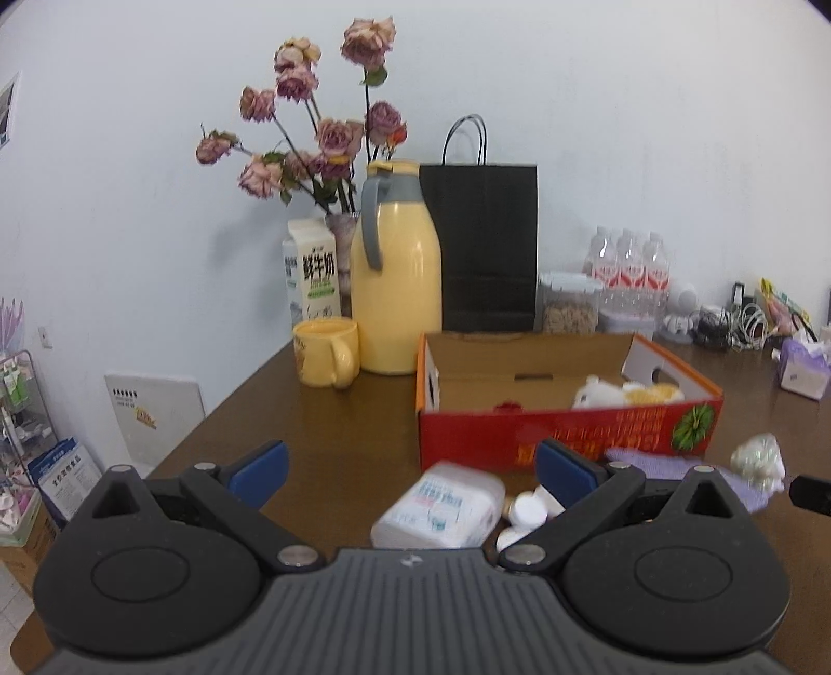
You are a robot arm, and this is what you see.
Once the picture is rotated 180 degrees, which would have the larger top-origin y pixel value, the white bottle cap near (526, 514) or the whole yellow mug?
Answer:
the whole yellow mug
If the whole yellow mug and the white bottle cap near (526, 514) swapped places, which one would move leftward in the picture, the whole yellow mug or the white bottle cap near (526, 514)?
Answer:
the white bottle cap
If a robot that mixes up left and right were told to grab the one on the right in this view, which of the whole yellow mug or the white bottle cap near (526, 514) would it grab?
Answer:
the whole yellow mug
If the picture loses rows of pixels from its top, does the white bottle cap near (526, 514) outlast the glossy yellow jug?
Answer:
yes
